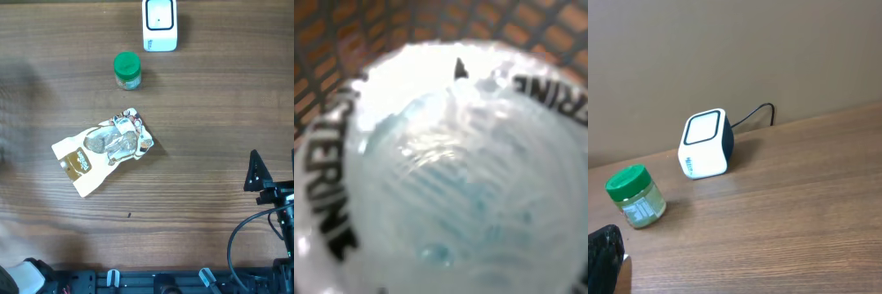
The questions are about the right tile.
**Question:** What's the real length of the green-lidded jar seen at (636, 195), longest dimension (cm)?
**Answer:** Approx. 9.6 centimeters

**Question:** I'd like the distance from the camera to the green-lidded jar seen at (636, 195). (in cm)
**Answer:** Approx. 43.1 centimeters

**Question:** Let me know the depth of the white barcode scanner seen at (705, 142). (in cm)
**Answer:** Approx. 51.6 centimeters

